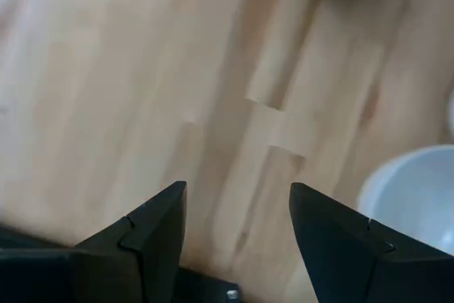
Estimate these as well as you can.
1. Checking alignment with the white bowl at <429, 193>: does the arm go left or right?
For the white bowl at <429, 193>, it's right.
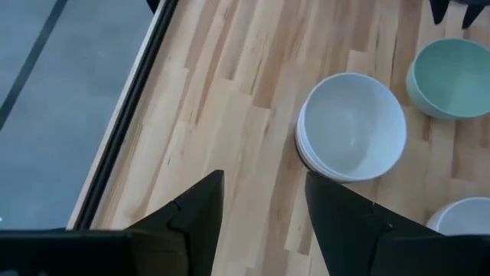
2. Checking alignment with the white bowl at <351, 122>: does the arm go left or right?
For the white bowl at <351, 122>, it's right.
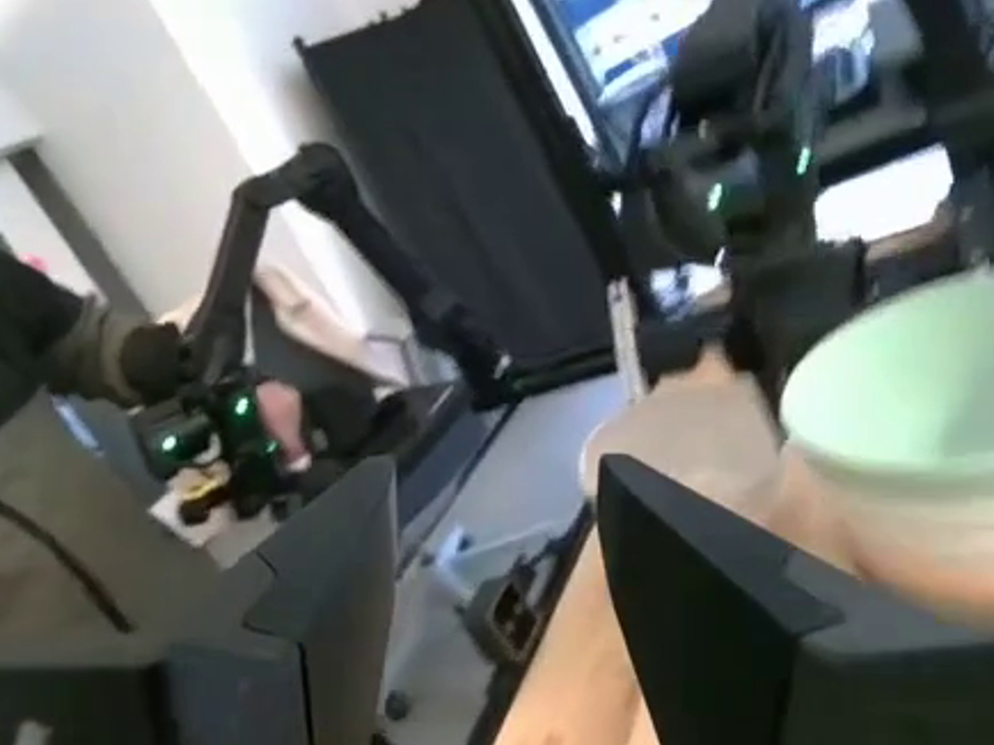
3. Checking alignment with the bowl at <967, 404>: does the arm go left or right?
For the bowl at <967, 404>, it's right.
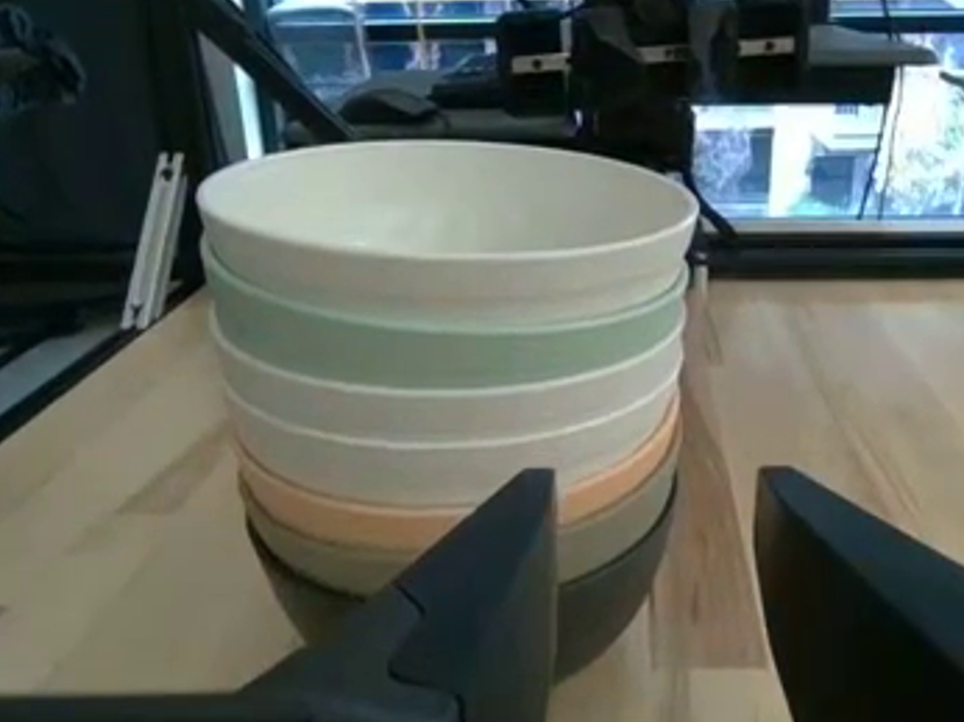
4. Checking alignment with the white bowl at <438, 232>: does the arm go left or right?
For the white bowl at <438, 232>, it's left.
